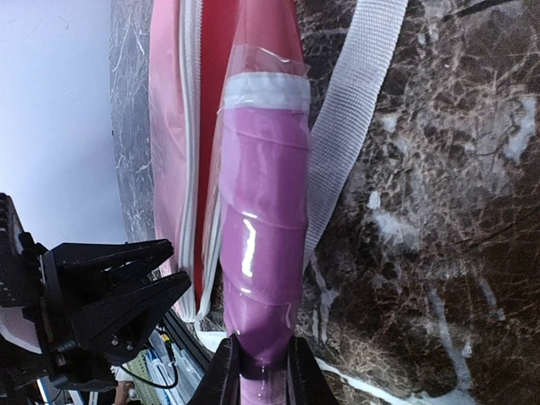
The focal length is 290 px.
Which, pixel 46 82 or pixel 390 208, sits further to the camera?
pixel 46 82

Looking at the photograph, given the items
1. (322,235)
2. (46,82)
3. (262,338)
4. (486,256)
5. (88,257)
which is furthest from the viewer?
(46,82)

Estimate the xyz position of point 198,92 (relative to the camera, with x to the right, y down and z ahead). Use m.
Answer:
(-0.034, -0.052, 0.128)

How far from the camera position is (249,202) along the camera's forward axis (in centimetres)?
7.3

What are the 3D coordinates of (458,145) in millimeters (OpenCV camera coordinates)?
(47, -14, 61)

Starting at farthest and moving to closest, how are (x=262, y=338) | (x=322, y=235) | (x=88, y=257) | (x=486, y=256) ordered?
(x=88, y=257) → (x=322, y=235) → (x=262, y=338) → (x=486, y=256)

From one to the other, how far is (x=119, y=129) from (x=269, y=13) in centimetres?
50.9

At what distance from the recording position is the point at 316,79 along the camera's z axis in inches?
3.77

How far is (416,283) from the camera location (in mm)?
78

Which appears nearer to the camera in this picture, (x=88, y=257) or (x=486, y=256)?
(x=486, y=256)

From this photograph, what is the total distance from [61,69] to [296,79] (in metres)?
0.750

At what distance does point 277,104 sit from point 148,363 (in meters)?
0.853

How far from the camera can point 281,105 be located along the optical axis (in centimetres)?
6.7

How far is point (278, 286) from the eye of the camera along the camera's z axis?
7.7 centimetres

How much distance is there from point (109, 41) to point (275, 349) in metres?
0.721

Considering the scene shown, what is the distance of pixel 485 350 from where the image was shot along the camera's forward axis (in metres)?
0.059

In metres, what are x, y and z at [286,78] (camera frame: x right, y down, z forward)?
(0.004, -0.030, 0.066)

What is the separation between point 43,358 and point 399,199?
18.8 centimetres

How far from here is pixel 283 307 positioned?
80 mm

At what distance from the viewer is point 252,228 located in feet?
0.243

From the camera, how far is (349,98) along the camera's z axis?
86mm

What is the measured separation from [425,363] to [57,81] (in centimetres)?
79.9

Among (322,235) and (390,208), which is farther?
(322,235)
